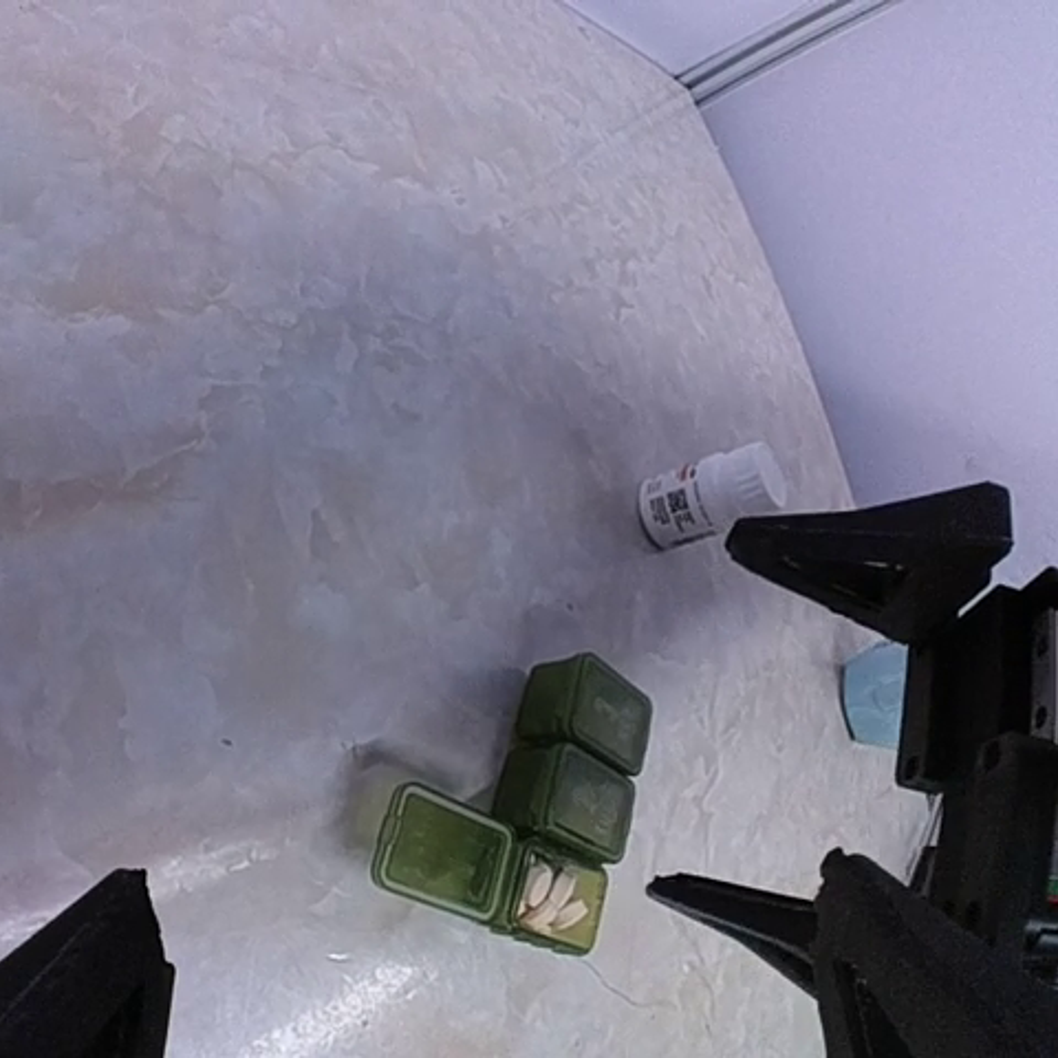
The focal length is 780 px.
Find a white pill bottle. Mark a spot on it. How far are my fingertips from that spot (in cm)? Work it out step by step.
Where the fingertips would meet: at (488, 915), depth ≈ 9.4 cm
White pill bottle: at (693, 501), depth ≈ 31.4 cm
Ahead = object depth - fingertip depth = 31.4 - 9.4 = 22.0 cm
Right of the fingertips ≈ 8.7 cm
Down from the fingertips ≈ -6.3 cm
Distance = √(ahead² + right² + down²) = √(22.0² + 8.7² + (-6.3)²) = 24.5 cm
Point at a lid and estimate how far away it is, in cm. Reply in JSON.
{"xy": [444, 854], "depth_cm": 18.6}
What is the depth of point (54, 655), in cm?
14.7
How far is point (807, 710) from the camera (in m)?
0.420
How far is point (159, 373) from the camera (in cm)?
18.3
